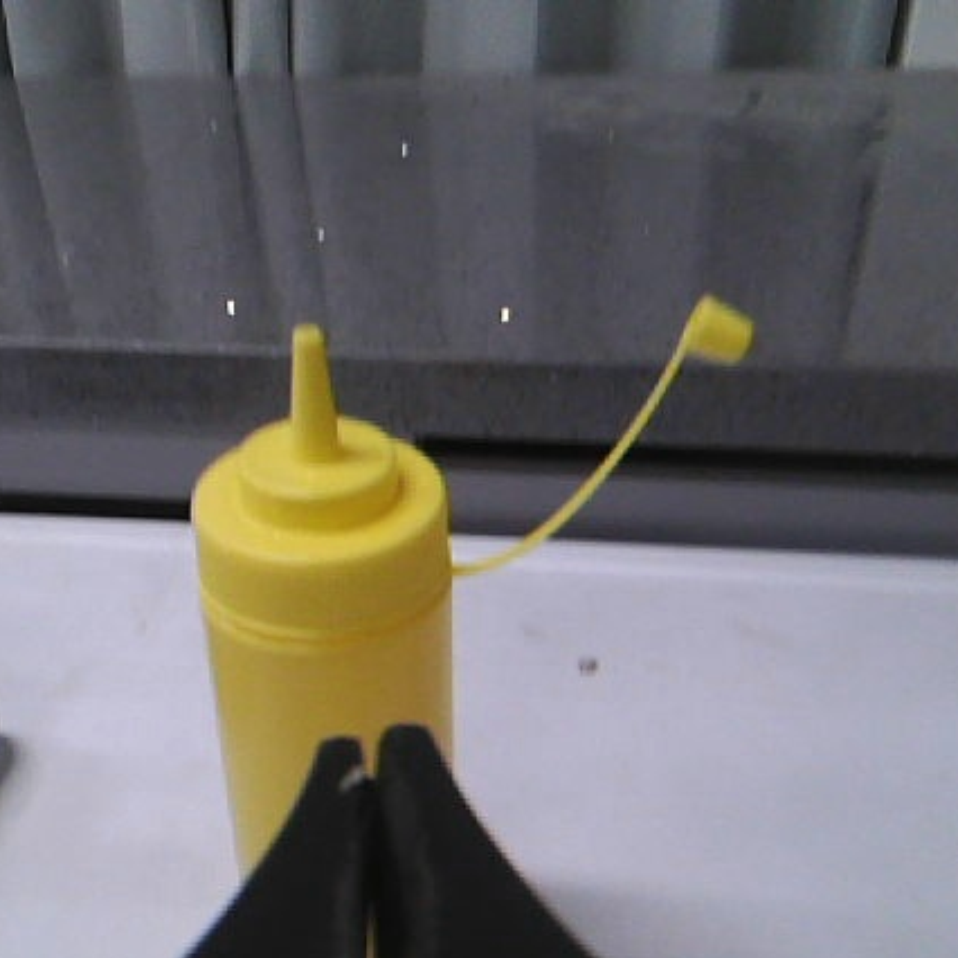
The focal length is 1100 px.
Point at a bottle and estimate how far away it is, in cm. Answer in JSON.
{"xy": [322, 518], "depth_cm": 24.9}
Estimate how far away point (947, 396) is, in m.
0.47
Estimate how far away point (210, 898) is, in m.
0.37
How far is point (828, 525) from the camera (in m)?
0.52
